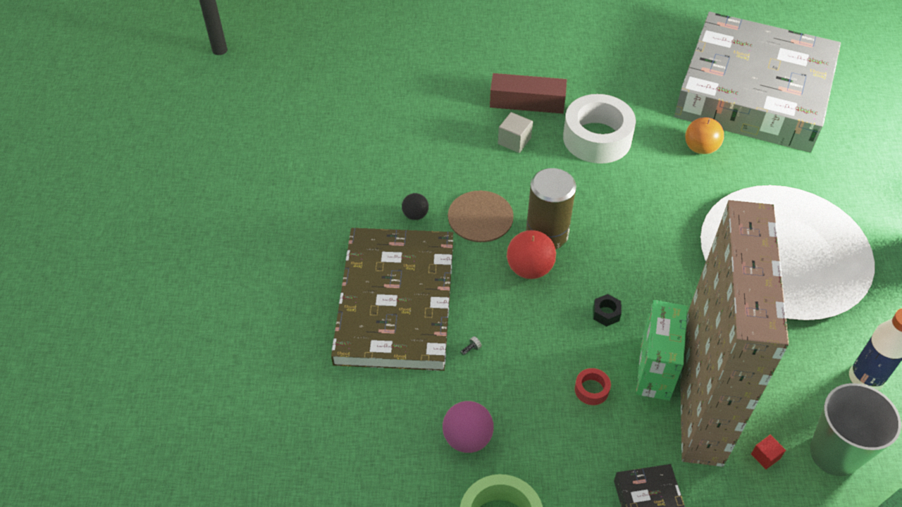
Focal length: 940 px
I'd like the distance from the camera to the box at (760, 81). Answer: The distance between the lens and the box at (760, 81) is 5.2 ft.
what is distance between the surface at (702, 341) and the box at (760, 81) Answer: The real-world distance between the surface at (702, 341) and the box at (760, 81) is approximately 2.0 ft.
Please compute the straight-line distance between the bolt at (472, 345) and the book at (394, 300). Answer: The distance separating the bolt at (472, 345) and the book at (394, 300) is roughly 0.4 ft.
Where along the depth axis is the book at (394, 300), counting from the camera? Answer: The book at (394, 300) is at a depth of 4.4 ft.
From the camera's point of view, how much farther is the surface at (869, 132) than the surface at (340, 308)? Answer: How much farther the surface at (869, 132) is than the surface at (340, 308) from the camera: 0.8 ft.
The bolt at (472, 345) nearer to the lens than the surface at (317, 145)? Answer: Yes.
